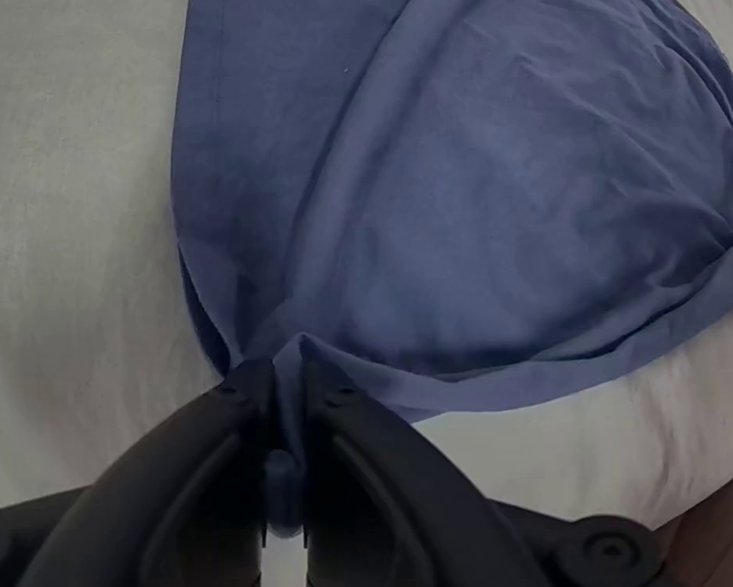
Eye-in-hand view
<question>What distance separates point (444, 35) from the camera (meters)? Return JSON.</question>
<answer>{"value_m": 0.240}</answer>
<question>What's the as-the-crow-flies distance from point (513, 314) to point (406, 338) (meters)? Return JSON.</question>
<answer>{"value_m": 0.054}</answer>
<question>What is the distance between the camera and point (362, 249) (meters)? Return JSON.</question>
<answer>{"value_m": 0.182}</answer>
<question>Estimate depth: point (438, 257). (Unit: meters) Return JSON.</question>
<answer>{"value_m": 0.193}</answer>
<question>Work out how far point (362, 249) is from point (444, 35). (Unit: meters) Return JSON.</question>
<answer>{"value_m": 0.158}</answer>
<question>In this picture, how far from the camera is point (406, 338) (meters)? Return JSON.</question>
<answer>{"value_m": 0.179}</answer>
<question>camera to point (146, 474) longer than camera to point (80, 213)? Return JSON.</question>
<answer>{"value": false}</answer>
